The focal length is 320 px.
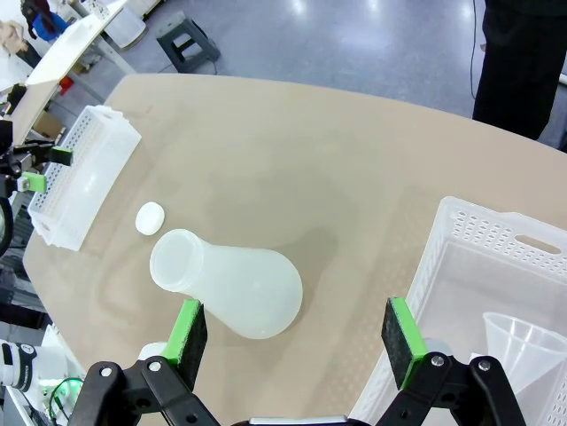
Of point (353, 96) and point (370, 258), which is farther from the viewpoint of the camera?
point (353, 96)

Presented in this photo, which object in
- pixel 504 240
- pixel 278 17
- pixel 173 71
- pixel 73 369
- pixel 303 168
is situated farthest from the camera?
pixel 173 71

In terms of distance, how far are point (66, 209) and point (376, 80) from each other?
1.374 meters

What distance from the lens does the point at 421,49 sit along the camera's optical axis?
4.461ft

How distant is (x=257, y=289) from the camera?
0.288 meters

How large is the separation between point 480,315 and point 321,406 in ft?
0.632

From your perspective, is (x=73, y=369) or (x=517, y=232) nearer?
(x=517, y=232)

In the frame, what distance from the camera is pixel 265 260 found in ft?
1.044

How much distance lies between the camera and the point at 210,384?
1.158 ft

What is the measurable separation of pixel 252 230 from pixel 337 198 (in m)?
0.116

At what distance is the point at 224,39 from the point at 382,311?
7.406 ft

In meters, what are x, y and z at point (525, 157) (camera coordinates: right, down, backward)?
(0.297, -0.073, -0.313)

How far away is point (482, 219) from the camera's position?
255mm

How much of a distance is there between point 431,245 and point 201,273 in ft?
0.616

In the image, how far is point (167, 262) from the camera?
230mm

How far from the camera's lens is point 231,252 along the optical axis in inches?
10.90

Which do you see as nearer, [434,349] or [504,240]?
[434,349]

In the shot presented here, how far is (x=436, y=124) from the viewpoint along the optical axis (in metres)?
0.375

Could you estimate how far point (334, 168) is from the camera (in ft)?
1.322

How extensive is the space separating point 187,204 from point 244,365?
0.251 metres

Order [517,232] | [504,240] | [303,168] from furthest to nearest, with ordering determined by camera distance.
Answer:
[303,168] > [504,240] > [517,232]

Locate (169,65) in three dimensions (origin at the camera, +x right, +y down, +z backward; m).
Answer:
(-0.898, -1.174, -2.186)

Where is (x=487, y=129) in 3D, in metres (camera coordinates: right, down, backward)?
(0.261, -0.113, -0.346)
